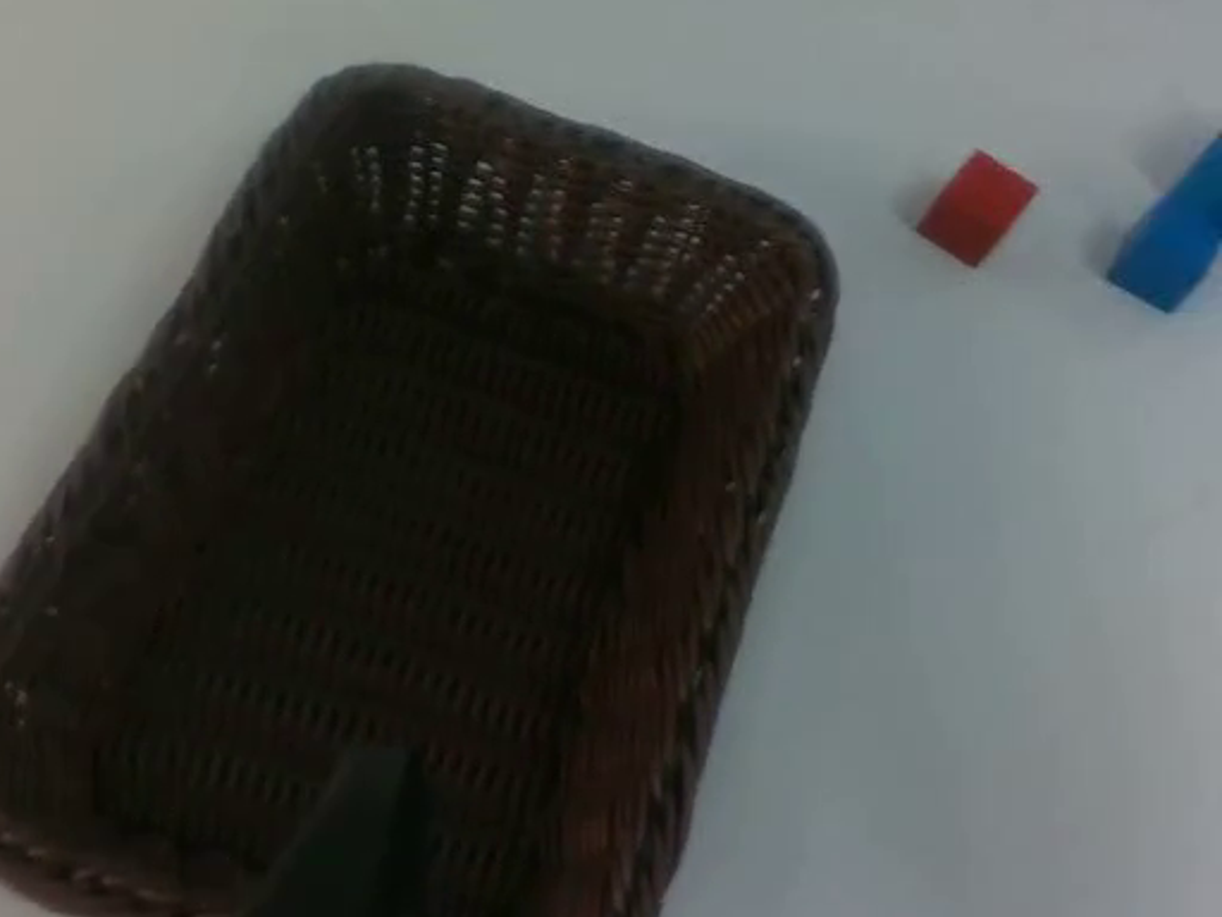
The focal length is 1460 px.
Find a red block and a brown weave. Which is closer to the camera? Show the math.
Red block: at (979, 204), depth: about 56.6 cm
Brown weave: at (428, 483), depth: about 49.0 cm
Depths: 49.0 < 56.6
Closer to the camera: brown weave
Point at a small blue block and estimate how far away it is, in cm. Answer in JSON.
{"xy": [1165, 256], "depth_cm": 57.2}
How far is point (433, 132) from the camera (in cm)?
51.1
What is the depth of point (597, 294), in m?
0.532
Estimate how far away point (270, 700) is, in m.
0.445
